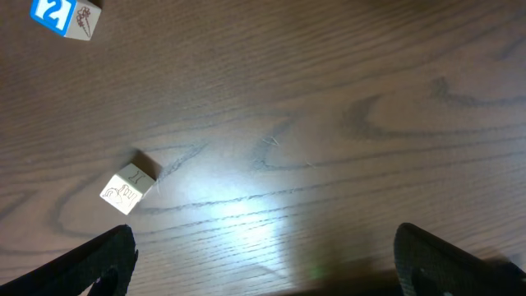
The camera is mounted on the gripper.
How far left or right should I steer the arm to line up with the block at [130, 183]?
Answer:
Left 11.8cm.
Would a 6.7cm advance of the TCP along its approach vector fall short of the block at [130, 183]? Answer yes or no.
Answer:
Yes.
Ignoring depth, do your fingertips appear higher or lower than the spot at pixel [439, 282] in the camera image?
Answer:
Higher.
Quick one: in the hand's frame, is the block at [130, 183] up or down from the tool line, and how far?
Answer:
Down 5.8cm.
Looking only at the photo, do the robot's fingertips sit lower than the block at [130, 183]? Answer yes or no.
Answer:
Yes.
